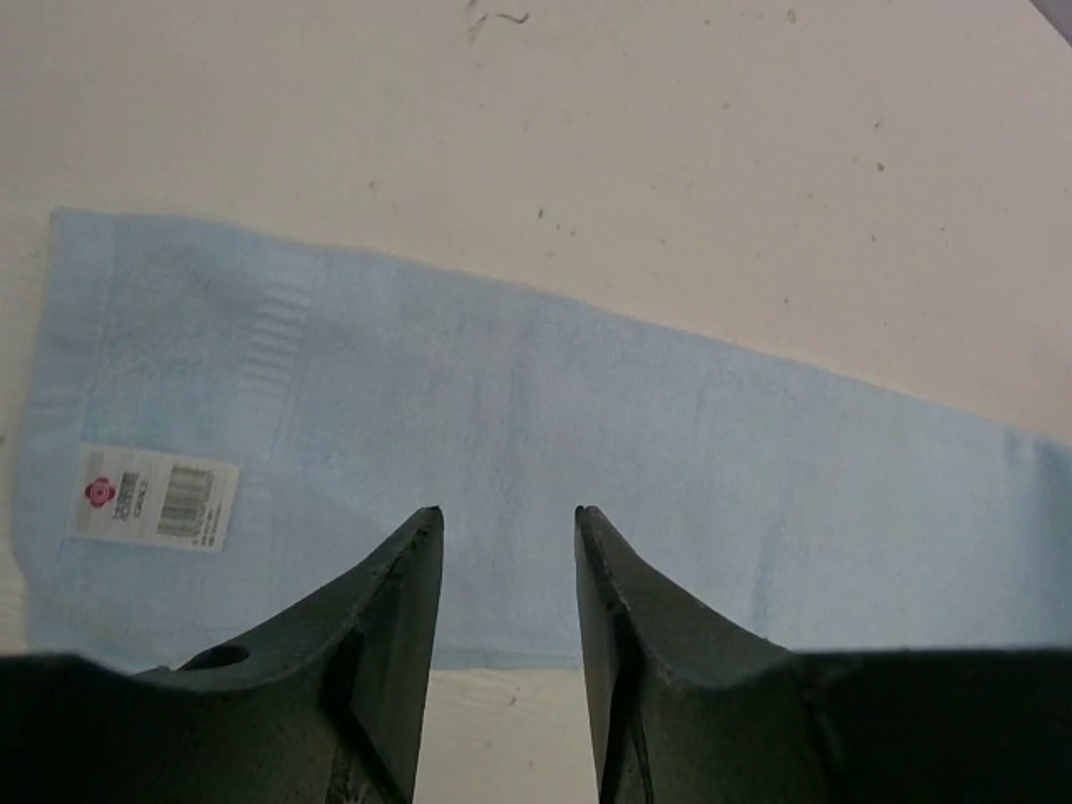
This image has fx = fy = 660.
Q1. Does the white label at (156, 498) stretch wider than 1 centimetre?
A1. yes

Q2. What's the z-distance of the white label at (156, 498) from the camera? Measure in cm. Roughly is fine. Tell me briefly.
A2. From where the picture was taken, the white label at (156, 498) is about 23 centimetres away.

